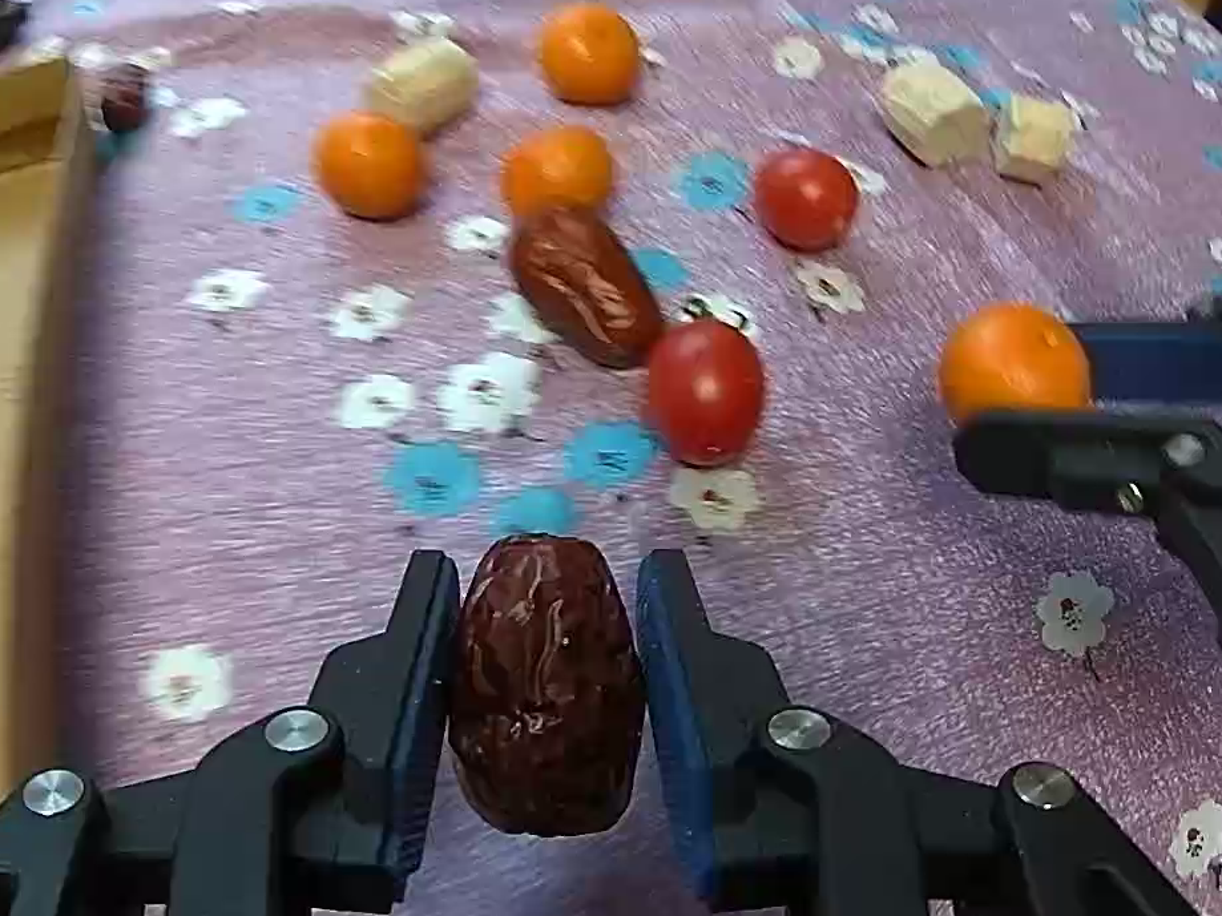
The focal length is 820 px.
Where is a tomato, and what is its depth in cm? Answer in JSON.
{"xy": [706, 371], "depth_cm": 17.7}
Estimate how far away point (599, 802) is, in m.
0.099
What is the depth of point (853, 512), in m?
0.183
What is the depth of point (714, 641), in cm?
9.7
